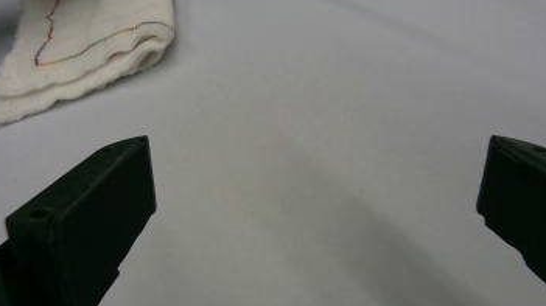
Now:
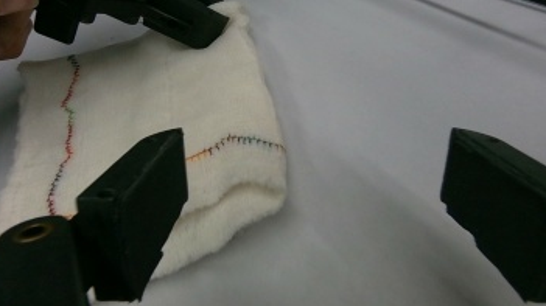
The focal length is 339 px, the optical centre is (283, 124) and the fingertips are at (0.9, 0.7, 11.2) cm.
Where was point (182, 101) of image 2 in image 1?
[121, 9]
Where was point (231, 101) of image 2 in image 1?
[148, 7]
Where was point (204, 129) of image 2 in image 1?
[131, 20]
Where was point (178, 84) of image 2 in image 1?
[119, 2]
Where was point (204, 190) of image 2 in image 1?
[124, 43]
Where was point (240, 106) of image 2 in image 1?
[153, 9]
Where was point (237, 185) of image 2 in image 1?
[143, 39]
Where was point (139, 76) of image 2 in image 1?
[96, 0]
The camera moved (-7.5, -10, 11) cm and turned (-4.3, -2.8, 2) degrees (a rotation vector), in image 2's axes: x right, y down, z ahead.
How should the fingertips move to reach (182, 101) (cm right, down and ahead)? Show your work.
Same point in image 1: (121, 9)
Lens distortion: small
Without the rotation = (121, 9) rotated by (4.3, 2.8, -2) degrees = (132, -12)
Parallax in y = -12 − 101 = -113 px
Pixels from centre = -12 − 124 = -136 px
Depth = (focal length × move down − pixels from centre × move ahead) / parallax = (339 × (-10) − (-136) × 11) / (-113) = (-3390 − (-1496)) / (-113) = -1894 / (-113) = 16.8 cm
Right of the camera = (x − centre x) × depth / focal length = (182 − 283) × 16.8 / 339 = -5.0 cm
Down from the camera = (y − centre y) × depth / focal length = (101 − 124) × 16.8 / 339 = -1.1 cm
Offset = (right, down, depth) − fingertips = (-5.0, -1.1, 16.8) − (0.9, 0.7, 11.2) = (-5.9, -1.8, 5.6) cm
Is that point where the fingertips would close? no
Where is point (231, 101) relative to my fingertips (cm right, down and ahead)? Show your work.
Same point in image 1: (148, 7)
Lens distortion: small
Without the rotation = (148, 7) rotated by (4.3, 2.8, -2) degrees = (159, -15)
Parallax in y = -15 − 101 = -116 px
Pixels from centre = -15 − 124 = -139 px
Depth = (focal length × move down − pixels from centre × move ahead) / parallax = (339 × (-10) − (-139) × 11) / (-116) = (-3390 − (-1529)) / (-116) = -1861 / (-116) = 16.0 cm
Right of the camera = (x − centre x) × depth / focal length = (231 − 283) × 16.0 / 339 = -2.5 cm
Down from the camera = (y − centre y) × depth / focal length = (101 − 124) × 16.0 / 339 = -1.1 cm
Offset = (right, down, depth) − fingertips = (-2.5, -1.1, 16.0) − (0.9, 0.7, 11.2) = (-3.4, -1.8, 4.8) cm
Is that point where the fingertips would close? no
